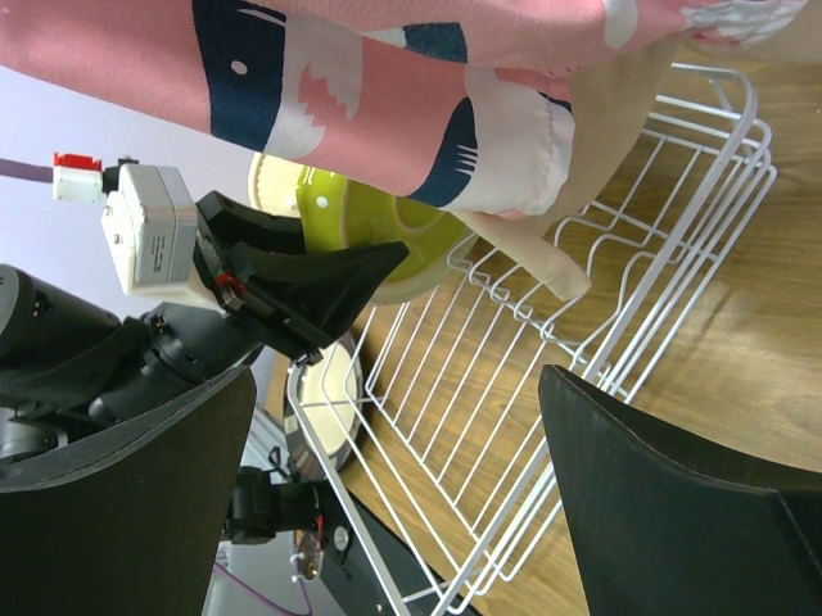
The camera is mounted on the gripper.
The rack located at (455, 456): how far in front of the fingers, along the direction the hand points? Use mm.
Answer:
132 mm.
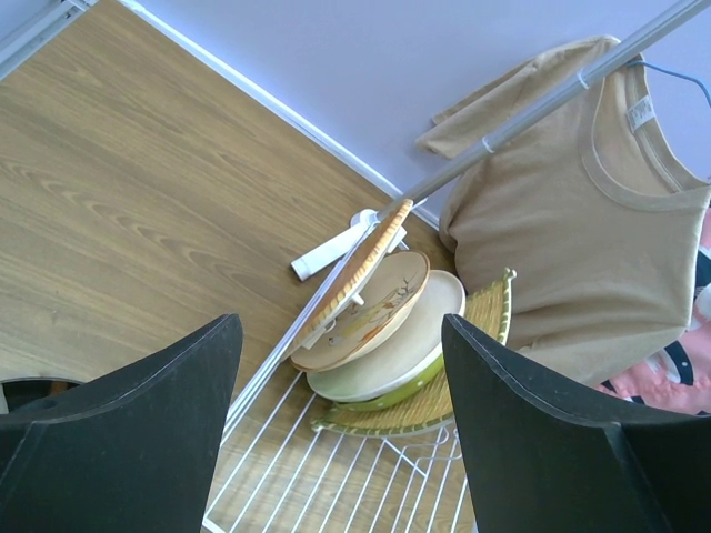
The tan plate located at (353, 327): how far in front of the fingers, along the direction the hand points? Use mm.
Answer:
191 mm.
